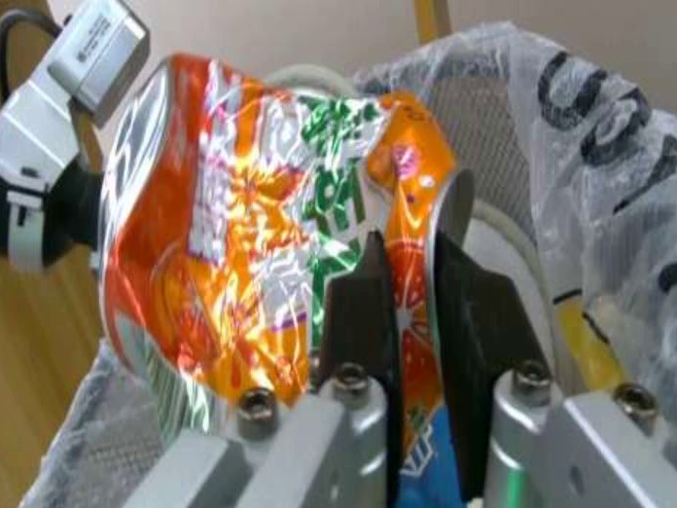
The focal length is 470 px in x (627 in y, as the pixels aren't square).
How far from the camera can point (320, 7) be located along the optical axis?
1044 millimetres

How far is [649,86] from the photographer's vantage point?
3.038 feet

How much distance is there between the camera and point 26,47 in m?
0.727

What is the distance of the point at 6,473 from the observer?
70.1cm

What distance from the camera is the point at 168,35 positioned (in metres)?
1.155

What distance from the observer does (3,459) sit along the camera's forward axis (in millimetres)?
700

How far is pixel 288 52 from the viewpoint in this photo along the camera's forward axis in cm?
109.7

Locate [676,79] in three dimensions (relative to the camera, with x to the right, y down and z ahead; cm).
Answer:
(69.3, -26.9, 91.5)

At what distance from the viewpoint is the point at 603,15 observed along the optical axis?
2.998ft

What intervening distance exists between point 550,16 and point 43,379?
104.1 cm

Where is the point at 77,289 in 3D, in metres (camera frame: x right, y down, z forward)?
(-0.435, 0.044, 0.811)

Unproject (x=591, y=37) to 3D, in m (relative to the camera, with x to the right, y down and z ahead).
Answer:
(0.522, -0.335, 0.933)

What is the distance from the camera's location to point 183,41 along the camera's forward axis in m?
1.145

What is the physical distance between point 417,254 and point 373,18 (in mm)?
975

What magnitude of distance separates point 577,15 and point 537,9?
0.261 ft
